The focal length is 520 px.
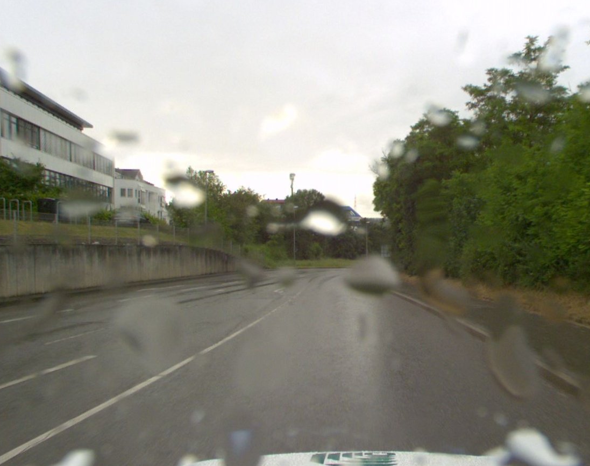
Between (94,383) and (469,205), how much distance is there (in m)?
19.5

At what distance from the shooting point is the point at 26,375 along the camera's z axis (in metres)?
7.39

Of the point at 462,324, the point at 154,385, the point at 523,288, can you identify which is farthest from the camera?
the point at 523,288

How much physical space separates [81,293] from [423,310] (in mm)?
15252

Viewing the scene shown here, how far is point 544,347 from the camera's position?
7.47 metres

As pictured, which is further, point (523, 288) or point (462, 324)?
point (523, 288)

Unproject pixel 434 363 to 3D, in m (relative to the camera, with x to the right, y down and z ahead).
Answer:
(2.01, 1.84, 7.19)

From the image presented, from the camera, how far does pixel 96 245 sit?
25667 mm

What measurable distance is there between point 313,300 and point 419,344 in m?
9.39

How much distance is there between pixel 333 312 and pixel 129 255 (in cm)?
1724

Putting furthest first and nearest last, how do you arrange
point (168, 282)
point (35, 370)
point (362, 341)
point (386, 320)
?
point (168, 282), point (386, 320), point (362, 341), point (35, 370)

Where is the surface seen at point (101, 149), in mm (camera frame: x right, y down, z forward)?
(-21991, -9426, 63654)

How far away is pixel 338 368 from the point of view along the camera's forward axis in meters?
7.04

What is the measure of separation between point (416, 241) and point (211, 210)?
23530 mm

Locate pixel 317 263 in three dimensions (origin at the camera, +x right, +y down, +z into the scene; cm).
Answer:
(357, 451, 7577)

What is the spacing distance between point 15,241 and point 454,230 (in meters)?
17.9

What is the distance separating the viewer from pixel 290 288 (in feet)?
86.9

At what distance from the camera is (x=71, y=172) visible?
176ft

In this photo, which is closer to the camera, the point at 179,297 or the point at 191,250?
the point at 179,297

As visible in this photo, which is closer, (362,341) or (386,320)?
(362,341)

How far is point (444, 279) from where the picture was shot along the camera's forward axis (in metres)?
24.6

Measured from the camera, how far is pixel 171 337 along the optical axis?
34.8 ft

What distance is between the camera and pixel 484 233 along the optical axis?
18.6 m
